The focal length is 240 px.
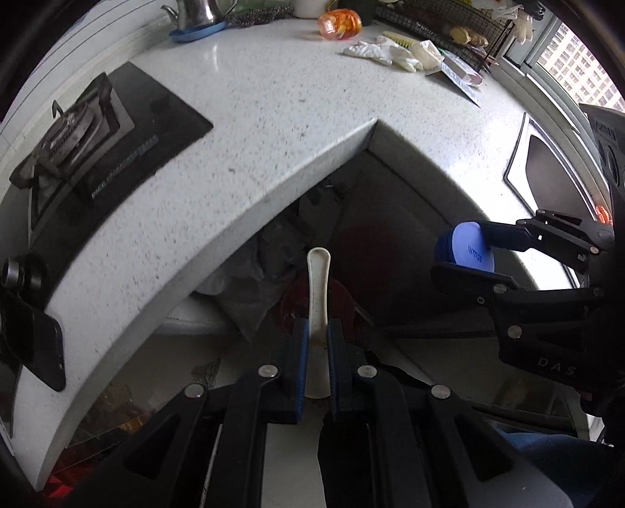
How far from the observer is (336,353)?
91 millimetres

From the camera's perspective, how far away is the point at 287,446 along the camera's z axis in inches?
30.06

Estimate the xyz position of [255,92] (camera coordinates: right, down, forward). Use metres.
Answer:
(-0.063, -0.183, 0.205)

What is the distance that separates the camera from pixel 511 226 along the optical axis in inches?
5.03

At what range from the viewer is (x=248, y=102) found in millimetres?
199

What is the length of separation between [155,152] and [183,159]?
0.033 meters

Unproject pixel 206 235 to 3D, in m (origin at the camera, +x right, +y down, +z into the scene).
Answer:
(-0.077, -0.019, 0.158)

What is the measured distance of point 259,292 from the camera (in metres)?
0.746

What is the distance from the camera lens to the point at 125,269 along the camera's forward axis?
14.2 centimetres

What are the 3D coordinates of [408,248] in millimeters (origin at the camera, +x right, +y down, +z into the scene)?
(154, -22, 370)

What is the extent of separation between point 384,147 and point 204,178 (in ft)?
0.615

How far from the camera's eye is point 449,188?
206 mm

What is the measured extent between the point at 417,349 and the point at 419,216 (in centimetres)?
61.0

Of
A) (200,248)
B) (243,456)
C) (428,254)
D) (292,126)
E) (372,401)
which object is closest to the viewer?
(243,456)

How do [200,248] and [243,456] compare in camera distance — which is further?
[200,248]

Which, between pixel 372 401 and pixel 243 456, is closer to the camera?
pixel 243 456

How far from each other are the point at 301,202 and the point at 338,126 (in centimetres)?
37.4

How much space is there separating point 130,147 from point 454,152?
34.0cm

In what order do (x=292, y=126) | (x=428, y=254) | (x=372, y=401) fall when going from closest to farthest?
(x=372, y=401), (x=292, y=126), (x=428, y=254)

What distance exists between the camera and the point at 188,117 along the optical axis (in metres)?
0.180

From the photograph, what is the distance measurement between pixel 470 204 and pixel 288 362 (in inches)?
8.77

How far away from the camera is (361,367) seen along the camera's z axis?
8.0cm

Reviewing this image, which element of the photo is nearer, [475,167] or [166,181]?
[166,181]
